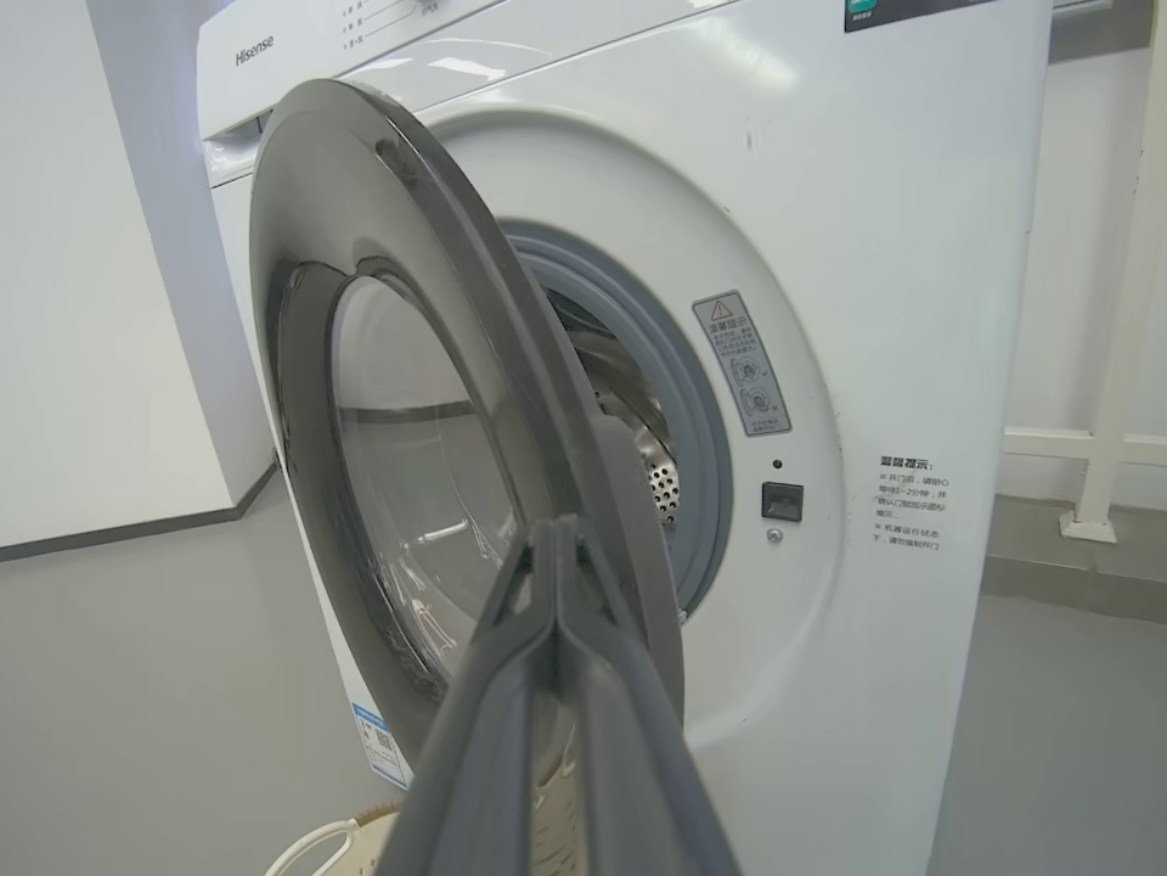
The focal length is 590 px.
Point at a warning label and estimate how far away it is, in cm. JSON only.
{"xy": [722, 314], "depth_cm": 31.3}
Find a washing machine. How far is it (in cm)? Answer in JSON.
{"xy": [636, 223], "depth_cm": 32.2}
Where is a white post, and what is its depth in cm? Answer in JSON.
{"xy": [1084, 524], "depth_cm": 87.2}
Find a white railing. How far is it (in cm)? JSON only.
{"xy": [1100, 445], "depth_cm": 83.2}
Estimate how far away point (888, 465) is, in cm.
27.6
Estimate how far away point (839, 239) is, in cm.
26.0
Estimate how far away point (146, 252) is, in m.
1.363
